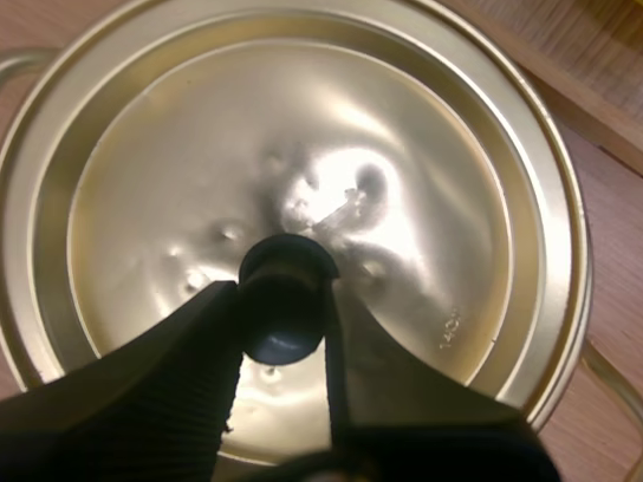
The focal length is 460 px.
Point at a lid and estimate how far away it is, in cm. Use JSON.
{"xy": [251, 103], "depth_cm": 13.6}
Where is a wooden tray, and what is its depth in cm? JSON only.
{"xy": [610, 75], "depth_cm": 19.1}
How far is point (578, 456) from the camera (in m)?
0.216
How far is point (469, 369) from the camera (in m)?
0.144
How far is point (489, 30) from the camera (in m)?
0.174
